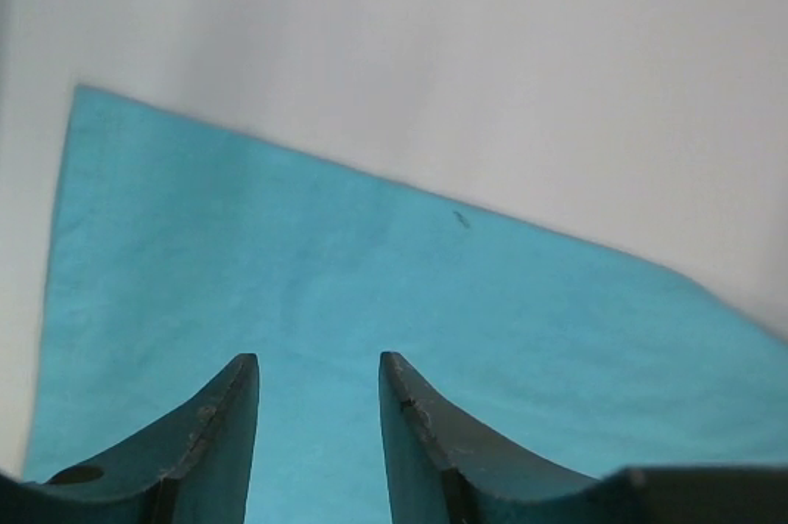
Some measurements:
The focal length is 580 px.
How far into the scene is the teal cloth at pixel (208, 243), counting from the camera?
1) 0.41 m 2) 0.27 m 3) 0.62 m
2
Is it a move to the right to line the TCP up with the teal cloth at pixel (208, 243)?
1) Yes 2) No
2
